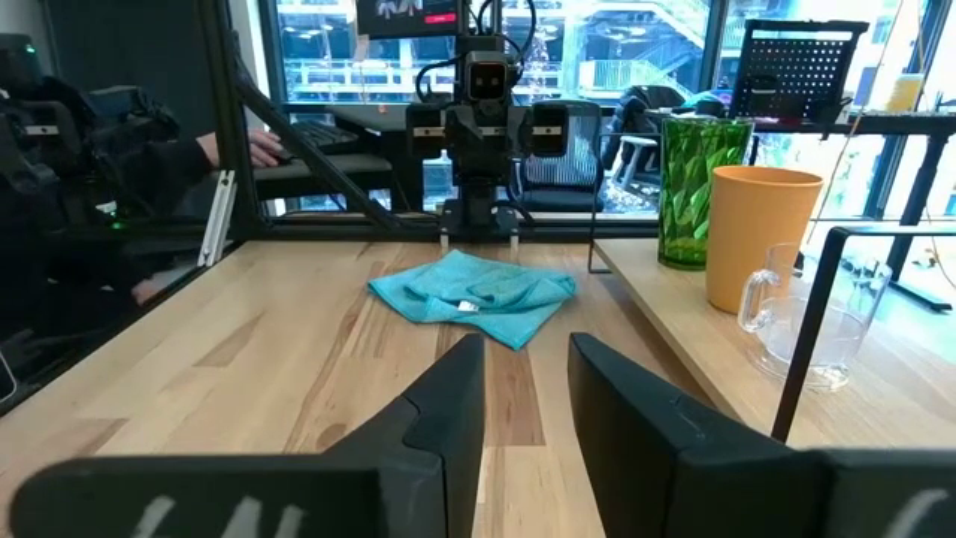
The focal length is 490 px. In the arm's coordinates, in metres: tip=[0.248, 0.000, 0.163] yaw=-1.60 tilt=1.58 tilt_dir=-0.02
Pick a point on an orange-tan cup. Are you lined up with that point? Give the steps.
Orange-tan cup: at (762, 196)
Where the gripper would land if lowered vertically: below the picture
Gap right in the picture ≈ 0.209 m
Gap up in the picture ≈ 0.293 m
Picture right, in the arm's axes = (cos(yaw), sin(yaw)) = (cos(-1.60), sin(-1.60)) = (-0.029, -1.000)
Picture up, in the arm's axes = (-sin(yaw), cos(yaw)) = (1.000, -0.029)
Move = gap right × picture right + gap up × picture up = 0.209 × (-0.029, -1.000) + 0.293 × (1.000, -0.029) = (0.287, -0.217) m
New position = tip + move = (0.248, 0.000) + (0.287, -0.217) = (0.535, -0.217) m
Distance to move = √(0.287² + (-0.217)²) = 0.360 m
Lined up (within 0.02 m)? 0.360 ≥ 0.02, so no
